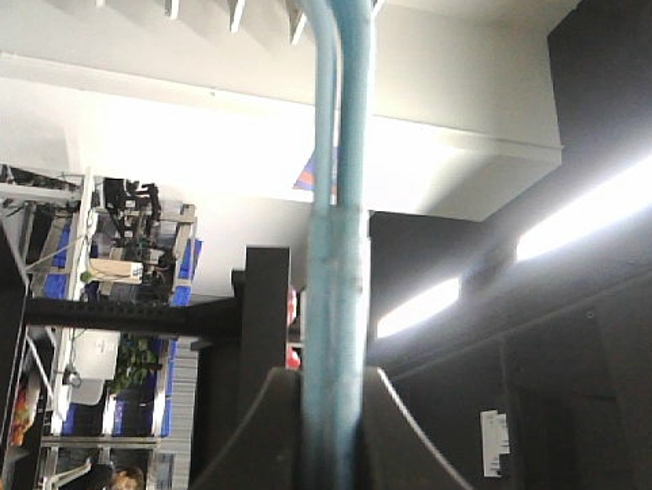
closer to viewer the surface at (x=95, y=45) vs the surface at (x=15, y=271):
surface at (x=15, y=271)
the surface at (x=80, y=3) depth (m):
3.20
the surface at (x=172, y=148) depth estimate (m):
3.56
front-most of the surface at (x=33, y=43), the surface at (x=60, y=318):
surface at (x=60, y=318)
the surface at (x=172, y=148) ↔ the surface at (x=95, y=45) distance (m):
0.64
